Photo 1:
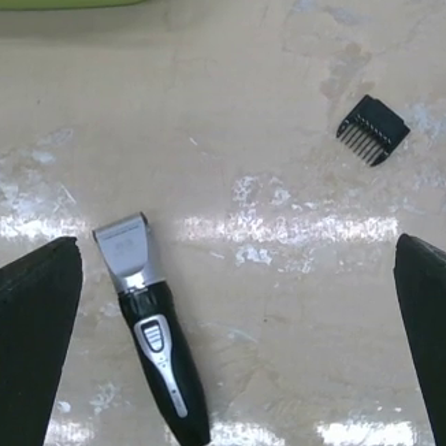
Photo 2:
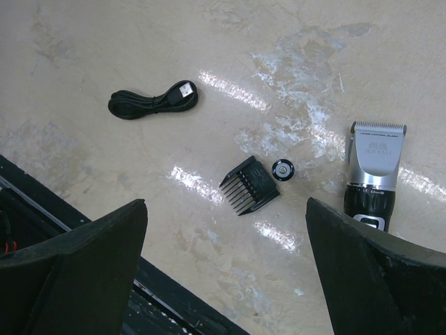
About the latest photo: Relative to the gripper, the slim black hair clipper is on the right.
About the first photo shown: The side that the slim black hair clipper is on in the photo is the left.
